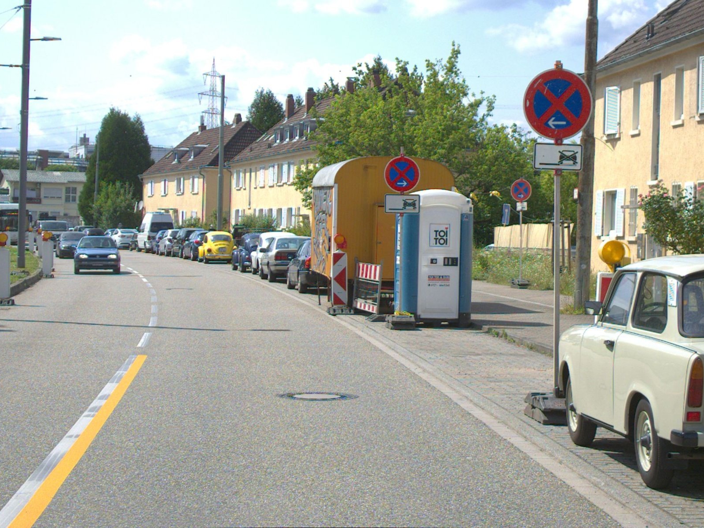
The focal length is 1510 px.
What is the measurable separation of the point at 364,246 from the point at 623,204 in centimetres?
1635

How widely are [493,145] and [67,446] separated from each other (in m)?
63.6

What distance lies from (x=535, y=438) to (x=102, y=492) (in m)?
4.04

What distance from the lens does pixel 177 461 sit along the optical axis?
34.1 feet

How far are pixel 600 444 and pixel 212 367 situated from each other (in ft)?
24.3

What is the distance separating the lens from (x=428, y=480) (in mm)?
9623

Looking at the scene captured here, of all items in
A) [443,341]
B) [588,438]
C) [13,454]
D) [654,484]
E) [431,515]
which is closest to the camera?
[431,515]

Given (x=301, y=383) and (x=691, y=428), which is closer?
(x=691, y=428)

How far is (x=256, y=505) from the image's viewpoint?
869 cm

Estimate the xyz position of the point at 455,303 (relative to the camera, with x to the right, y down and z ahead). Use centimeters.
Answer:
(174, 66, 2555)

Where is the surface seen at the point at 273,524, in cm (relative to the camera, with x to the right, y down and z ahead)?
(-42, 138, 806)

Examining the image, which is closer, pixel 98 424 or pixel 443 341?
pixel 98 424

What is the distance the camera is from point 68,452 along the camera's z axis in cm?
1060

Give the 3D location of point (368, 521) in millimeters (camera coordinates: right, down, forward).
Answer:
(89, 1389, 8201)

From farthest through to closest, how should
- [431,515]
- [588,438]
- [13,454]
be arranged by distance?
[588,438]
[13,454]
[431,515]

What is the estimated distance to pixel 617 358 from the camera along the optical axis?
10.0 metres

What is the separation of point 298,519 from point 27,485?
2.11m

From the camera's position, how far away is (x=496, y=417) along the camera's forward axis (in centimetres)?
1321

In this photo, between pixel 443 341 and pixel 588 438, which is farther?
pixel 443 341

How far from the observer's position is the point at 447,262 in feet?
83.1

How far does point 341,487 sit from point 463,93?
70.3 metres

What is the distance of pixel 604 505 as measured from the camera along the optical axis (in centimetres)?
886

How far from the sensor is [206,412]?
13.1m
